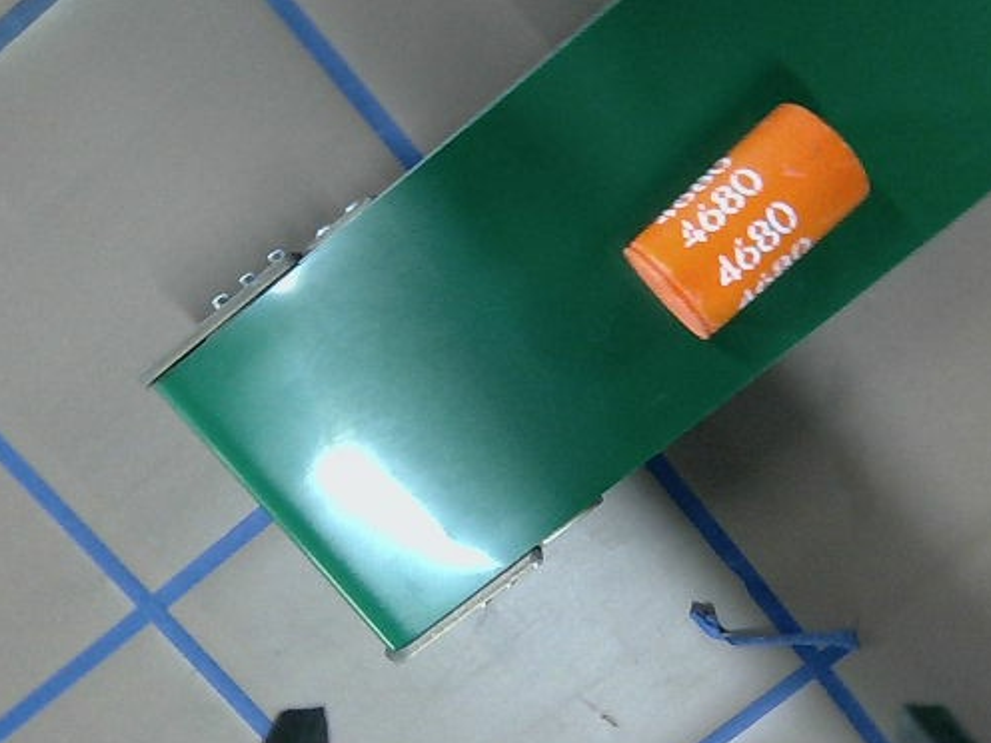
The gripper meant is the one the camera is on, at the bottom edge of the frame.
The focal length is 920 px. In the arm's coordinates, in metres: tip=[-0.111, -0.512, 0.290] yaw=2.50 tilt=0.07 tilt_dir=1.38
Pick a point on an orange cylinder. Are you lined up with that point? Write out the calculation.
Orange cylinder: at (782, 190)
Going straight down, the gripper lands at: (559, 437)
Offset right in the picture ≈ 0.082 m
Offset up in the picture ≈ 0.096 m
Picture right, in the arm's axes = (cos(yaw), sin(yaw)) = (cos(2.50), sin(2.50)) = (-0.801, 0.598)
Picture up, in the arm's axes = (-sin(yaw), cos(yaw)) = (-0.598, -0.801)
Move = offset right · picture right + offset up · picture up = 0.082 · (-0.801, 0.598) + 0.096 · (-0.598, -0.801) = (-0.123, -0.028) m
Target = tip + move = (-0.111, -0.512) + (-0.123, -0.028) = (-0.234, -0.540) m
Length of the move = √((-0.123)² + (-0.028)²) = 0.126 m
Lined up (within 0.02 m)? 0.126 ≥ 0.02, so no
